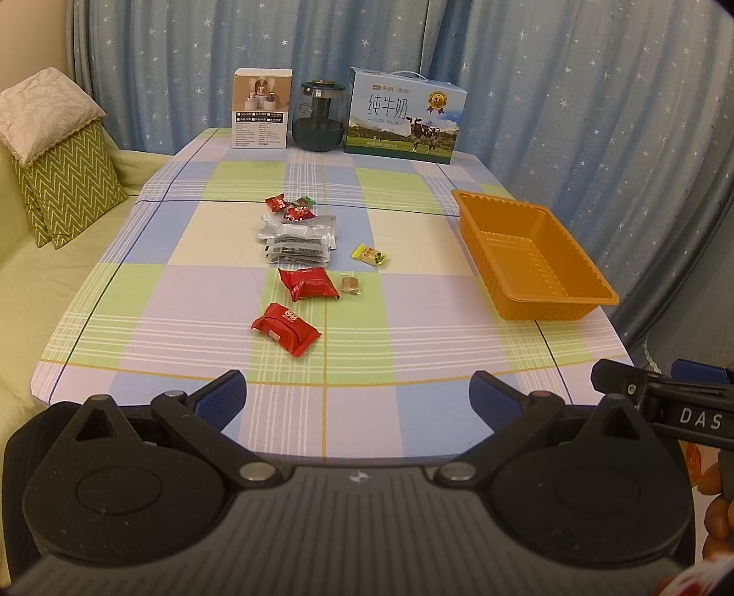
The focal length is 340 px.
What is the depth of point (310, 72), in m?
0.903
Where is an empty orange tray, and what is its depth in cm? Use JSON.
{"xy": [532, 257], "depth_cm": 56.4}
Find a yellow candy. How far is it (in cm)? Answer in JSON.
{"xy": [369, 255], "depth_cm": 47.5}
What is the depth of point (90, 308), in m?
0.336
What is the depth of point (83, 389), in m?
0.262
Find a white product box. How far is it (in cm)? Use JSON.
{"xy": [262, 110], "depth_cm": 68.1}
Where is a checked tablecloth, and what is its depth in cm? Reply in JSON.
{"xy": [413, 321], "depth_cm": 40.9}
